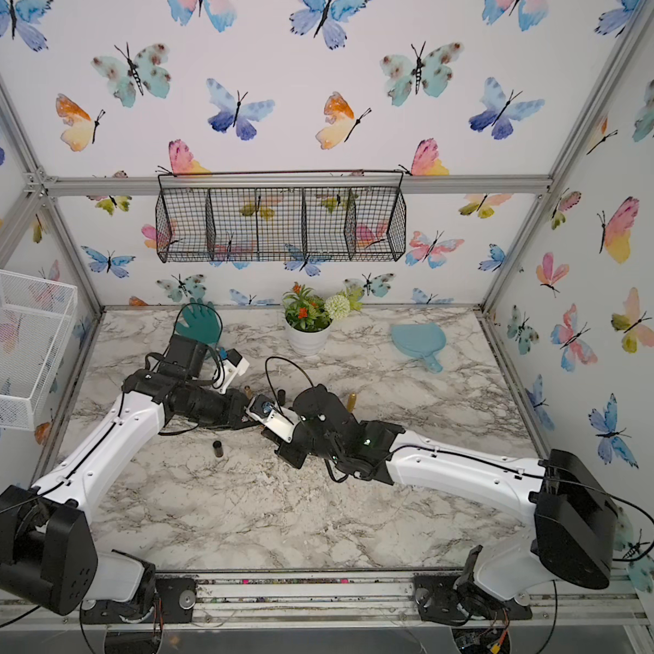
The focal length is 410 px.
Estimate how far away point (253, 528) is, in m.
0.84
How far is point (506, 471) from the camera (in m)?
0.48
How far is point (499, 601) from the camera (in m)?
0.63
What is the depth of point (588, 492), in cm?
45.2
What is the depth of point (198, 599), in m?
0.76
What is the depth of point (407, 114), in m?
0.85
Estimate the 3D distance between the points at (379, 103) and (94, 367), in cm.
92.6
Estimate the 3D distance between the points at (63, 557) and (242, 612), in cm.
46.2
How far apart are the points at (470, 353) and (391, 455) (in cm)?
70.4
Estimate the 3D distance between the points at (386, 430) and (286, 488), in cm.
37.4
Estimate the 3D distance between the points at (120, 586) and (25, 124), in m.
0.91
